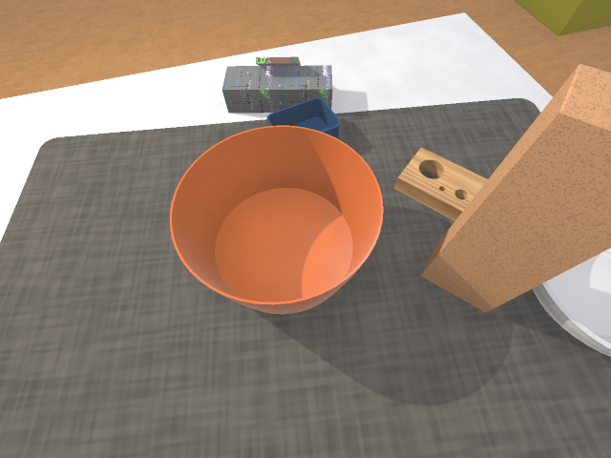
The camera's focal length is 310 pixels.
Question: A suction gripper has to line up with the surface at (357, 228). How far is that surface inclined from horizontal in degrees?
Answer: 79

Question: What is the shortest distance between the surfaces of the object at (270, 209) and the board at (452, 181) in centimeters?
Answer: 5.9

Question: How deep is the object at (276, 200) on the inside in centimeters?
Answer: 6.7

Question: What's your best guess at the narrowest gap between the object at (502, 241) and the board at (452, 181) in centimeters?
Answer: 3.2

